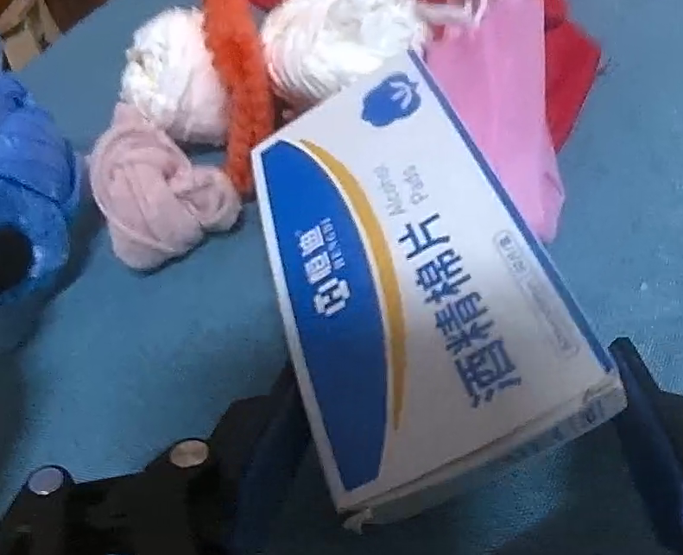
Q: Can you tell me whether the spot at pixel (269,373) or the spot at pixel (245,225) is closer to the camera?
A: the spot at pixel (269,373)
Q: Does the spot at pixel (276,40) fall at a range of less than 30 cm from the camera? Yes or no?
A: yes
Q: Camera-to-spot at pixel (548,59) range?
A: approx. 16.5 cm
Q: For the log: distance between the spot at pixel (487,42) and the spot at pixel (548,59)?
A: approx. 3.8 cm
